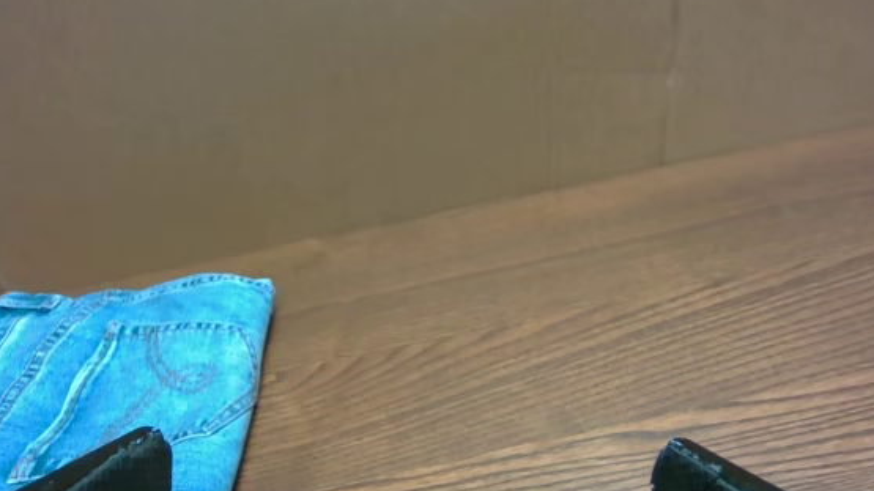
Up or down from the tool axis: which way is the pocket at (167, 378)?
Down.

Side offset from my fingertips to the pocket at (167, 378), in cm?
Left: 17.3 centimeters.

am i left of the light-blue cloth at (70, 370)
No.

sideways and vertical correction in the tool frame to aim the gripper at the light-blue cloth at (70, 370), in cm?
Left: 25.0 centimeters; down: 15.1 centimeters.

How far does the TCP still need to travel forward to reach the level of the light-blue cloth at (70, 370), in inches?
9.0 inches.

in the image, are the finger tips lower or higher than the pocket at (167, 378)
Lower.

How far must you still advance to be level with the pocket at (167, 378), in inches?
8.6 inches.

